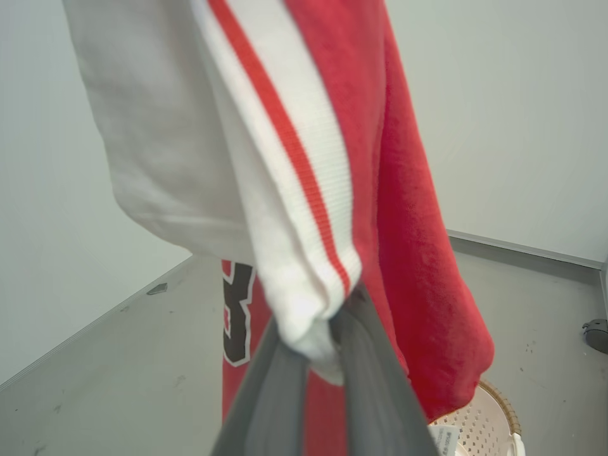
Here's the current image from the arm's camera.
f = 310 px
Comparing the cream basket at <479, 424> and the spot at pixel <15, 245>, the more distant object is the spot at pixel <15, 245>.
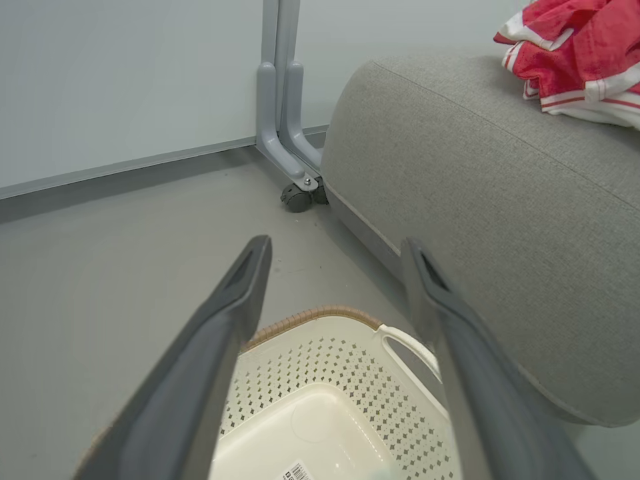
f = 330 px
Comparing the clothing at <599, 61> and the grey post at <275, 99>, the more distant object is the grey post.
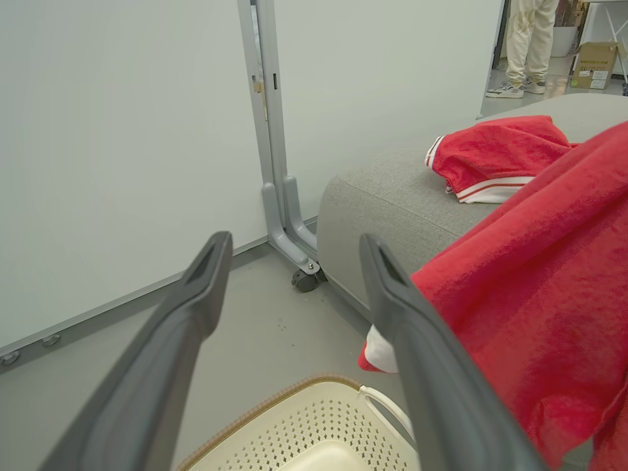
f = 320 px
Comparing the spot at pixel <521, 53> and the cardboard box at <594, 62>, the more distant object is the cardboard box at <594, 62>.
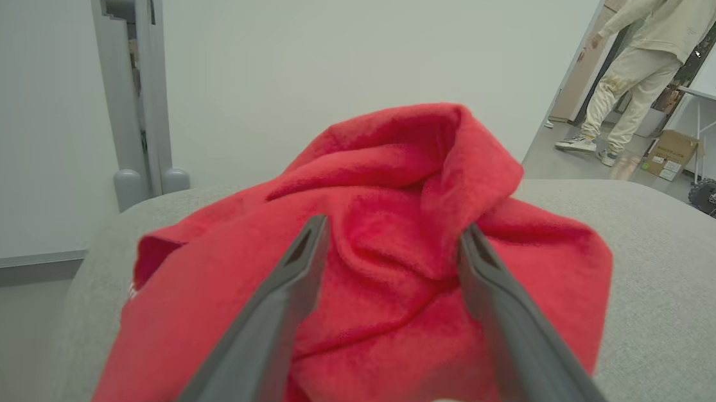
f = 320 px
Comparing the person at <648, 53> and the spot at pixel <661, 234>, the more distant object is the person at <648, 53>.
